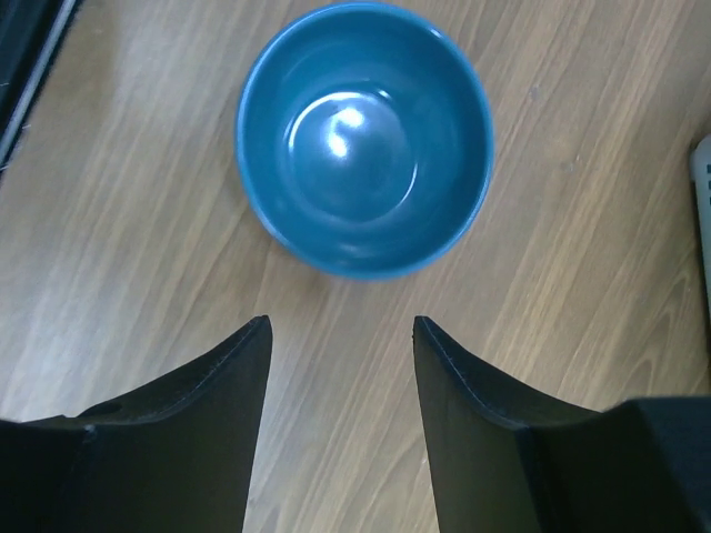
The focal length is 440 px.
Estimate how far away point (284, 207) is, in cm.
20.3
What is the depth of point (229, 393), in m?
0.100
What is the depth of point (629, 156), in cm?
27.9
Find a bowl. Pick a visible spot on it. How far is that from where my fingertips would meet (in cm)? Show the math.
Where the fingertips would meet: pixel (340, 326), depth ≈ 14.9 cm
Bowl: pixel (363, 128), depth ≈ 22.0 cm
Ahead = object depth - fingertip depth = 22.0 - 14.9 = 7.1 cm
Right of the fingertips ≈ 0.9 cm
Down from the fingertips ≈ -9.1 cm
Total distance = √(ahead² + right² + down²) = √(7.1² + 0.9² + (-9.1)²) = 11.6 cm
